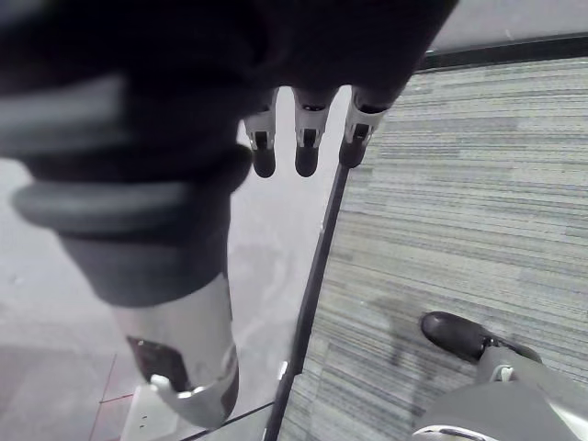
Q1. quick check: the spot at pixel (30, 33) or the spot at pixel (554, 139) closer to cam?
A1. The spot at pixel (30, 33).

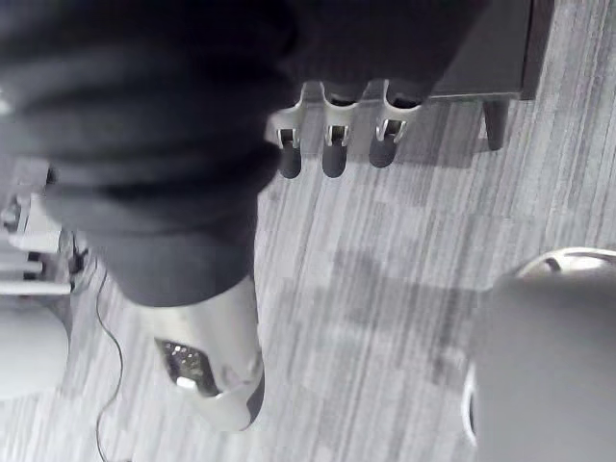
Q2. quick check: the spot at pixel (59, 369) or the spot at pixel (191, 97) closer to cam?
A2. The spot at pixel (191, 97).

